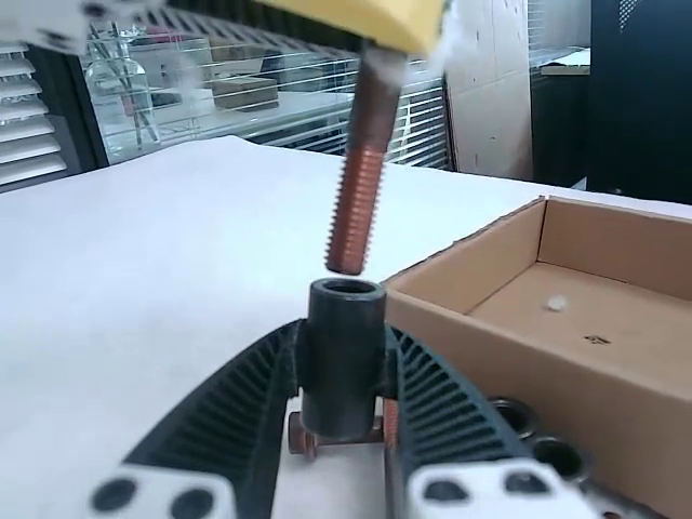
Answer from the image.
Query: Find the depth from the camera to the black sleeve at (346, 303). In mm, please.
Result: 116mm
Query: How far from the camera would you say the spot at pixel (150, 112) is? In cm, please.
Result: 77.5cm
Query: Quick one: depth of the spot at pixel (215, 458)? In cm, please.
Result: 8.0cm
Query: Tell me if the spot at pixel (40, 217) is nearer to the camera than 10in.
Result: no
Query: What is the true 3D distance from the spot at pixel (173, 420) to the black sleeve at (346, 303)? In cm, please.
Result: 4.5cm
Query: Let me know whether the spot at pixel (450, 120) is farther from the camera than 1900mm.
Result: no
